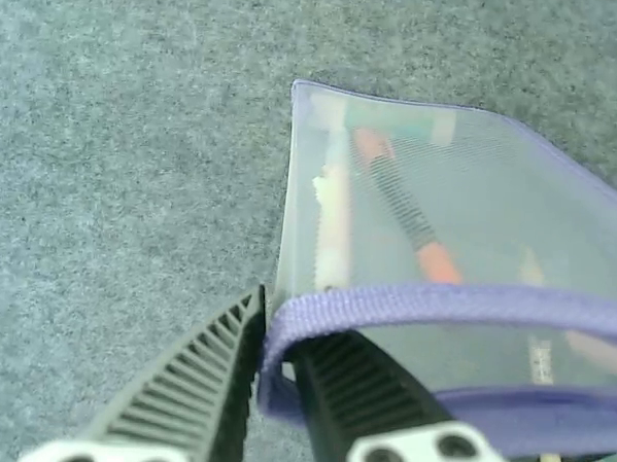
Query: How far is the orange pen at (x=403, y=210) from where the picture was taken (inches)? Number only.
Result: 10.3
Query: Report the depth value at the surface at (x=197, y=181). Answer in inches. Number only.
Result: 11.1
Query: What's the camera's distance to the surface at (x=369, y=186) (inches)? Number only.
Result: 10.4
Query: What's the distance to the surface at (x=41, y=66) from the camera position (inches)? Number only.
Result: 11.2
Query: Distance from the surface at (x=149, y=237) to the orange pen at (x=403, y=210) (inches)? Number only.
Result: 5.9
Query: How far back from the lens is the surface at (x=454, y=197) (inches)? Number only.
Result: 10.4
